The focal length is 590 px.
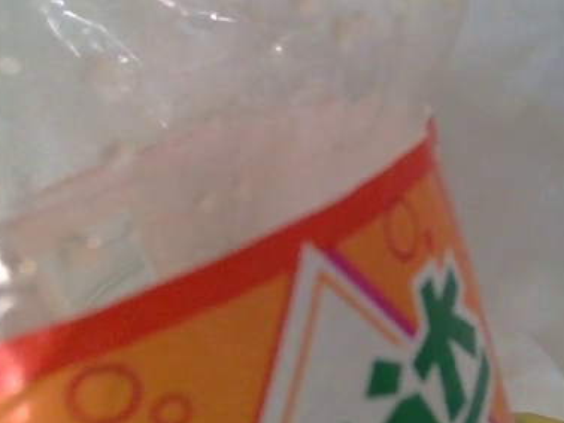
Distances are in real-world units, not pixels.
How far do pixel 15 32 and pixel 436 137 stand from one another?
0.078 metres

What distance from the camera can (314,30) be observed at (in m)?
0.104

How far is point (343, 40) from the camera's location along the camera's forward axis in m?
0.104

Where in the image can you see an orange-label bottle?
(202, 377)

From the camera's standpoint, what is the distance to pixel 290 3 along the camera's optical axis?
0.104m

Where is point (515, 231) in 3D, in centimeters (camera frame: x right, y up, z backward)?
(4.7, -0.4, -11.5)

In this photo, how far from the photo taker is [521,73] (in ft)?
0.355

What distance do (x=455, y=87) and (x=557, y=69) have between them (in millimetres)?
20

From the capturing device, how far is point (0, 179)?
10.9cm

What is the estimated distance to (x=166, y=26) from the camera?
105mm

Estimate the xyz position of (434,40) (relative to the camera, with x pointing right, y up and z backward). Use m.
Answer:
(0.028, 0.032, -0.106)

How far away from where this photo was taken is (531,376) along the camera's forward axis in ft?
0.400

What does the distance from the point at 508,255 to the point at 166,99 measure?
0.239 ft

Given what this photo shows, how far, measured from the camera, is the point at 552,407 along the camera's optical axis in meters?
0.124

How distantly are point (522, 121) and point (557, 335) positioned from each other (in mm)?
47
